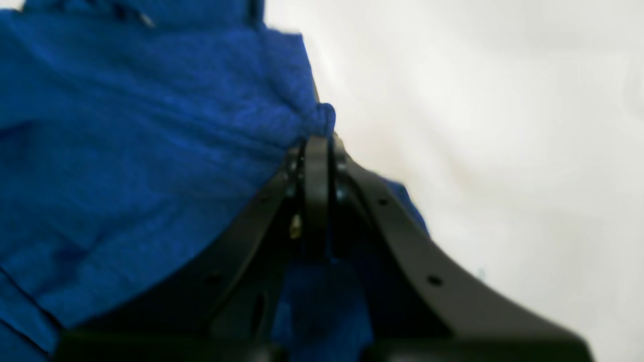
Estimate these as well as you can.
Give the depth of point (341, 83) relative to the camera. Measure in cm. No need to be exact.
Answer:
16
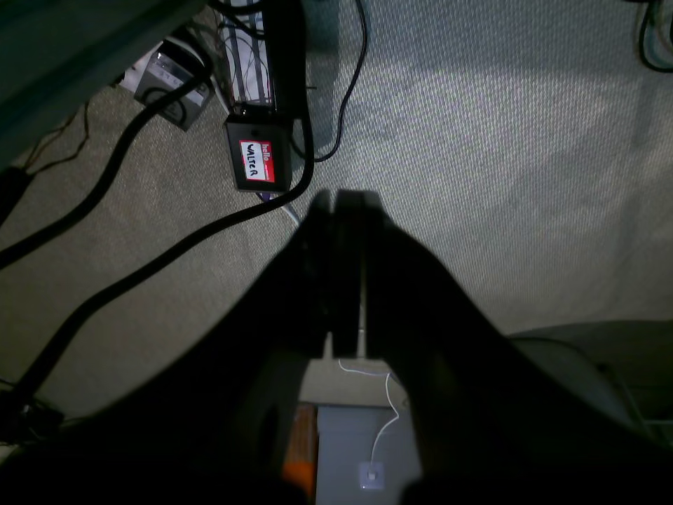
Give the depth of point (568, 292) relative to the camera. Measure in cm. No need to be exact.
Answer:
87
